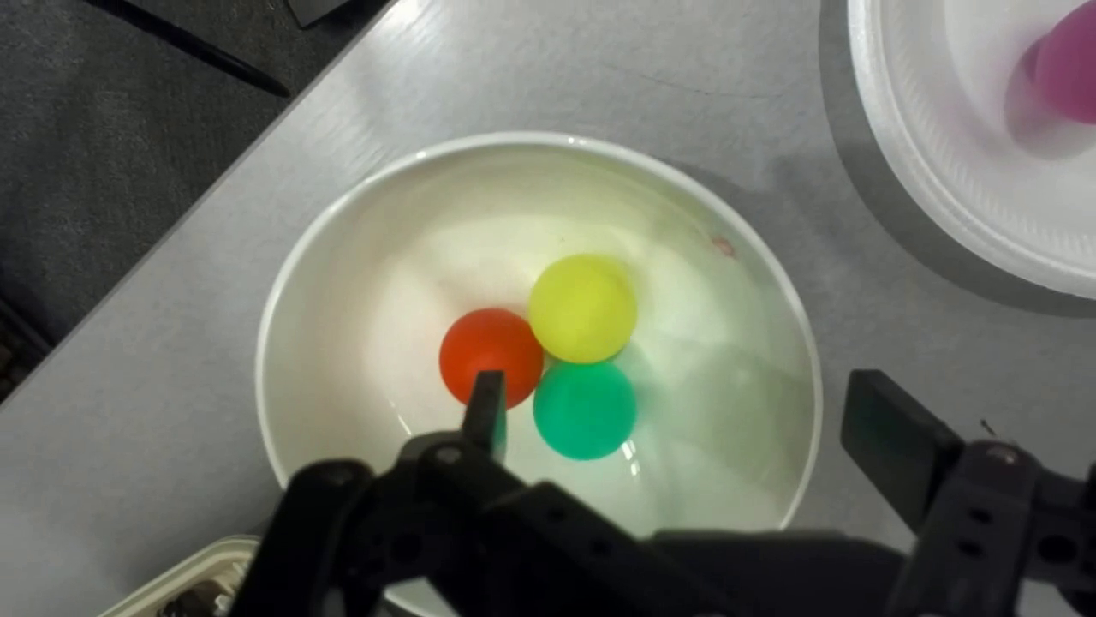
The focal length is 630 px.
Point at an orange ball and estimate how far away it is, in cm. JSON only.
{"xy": [489, 344], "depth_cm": 23.2}
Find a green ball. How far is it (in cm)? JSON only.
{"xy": [584, 401], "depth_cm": 23.4}
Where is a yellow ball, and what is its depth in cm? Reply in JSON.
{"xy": [584, 296], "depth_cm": 22.3}
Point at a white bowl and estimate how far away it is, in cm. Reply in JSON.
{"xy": [431, 247], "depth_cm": 23.6}
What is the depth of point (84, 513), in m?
0.33
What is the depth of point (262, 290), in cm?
27.5
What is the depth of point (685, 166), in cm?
24.1
